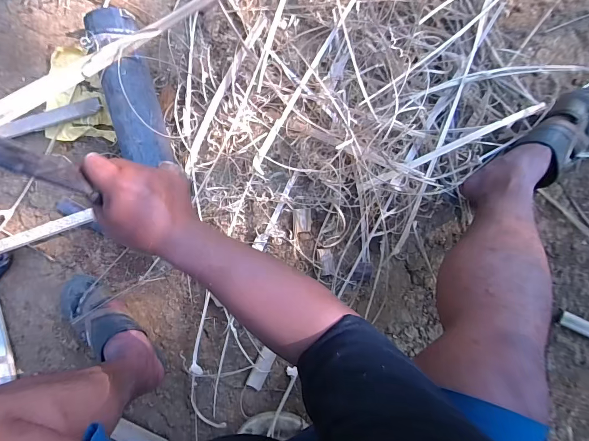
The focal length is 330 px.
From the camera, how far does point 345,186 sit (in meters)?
0.67

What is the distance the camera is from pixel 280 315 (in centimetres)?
36.0

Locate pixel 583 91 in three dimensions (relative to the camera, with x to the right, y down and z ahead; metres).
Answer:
(0.547, -0.245, 0.632)

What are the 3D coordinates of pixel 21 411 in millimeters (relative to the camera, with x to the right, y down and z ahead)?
(-302, 211, 364)

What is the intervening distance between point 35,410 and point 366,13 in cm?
81.5

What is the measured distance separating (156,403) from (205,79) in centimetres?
71.7

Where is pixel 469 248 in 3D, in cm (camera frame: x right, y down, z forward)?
(26.2, 4.1, 49.9)

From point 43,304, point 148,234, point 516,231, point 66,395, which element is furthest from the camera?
point 43,304

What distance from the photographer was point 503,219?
20.85 inches

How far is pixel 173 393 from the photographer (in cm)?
74.5

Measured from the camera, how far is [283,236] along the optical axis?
0.69m

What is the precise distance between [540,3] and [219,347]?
0.97 metres

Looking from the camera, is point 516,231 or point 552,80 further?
point 552,80

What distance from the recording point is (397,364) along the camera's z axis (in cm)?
30.3

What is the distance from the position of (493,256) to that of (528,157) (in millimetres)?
257

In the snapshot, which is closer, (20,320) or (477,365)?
(477,365)

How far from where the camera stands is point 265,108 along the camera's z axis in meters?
0.69

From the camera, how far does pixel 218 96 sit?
2.167 feet

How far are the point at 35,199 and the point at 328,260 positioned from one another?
2.108 feet

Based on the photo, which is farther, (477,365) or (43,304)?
(43,304)

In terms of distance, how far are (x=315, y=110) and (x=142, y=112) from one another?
0.33 metres

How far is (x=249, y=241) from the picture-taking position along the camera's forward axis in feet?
2.32

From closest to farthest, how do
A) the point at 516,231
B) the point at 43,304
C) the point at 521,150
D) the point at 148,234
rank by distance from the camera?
the point at 148,234 < the point at 516,231 < the point at 521,150 < the point at 43,304
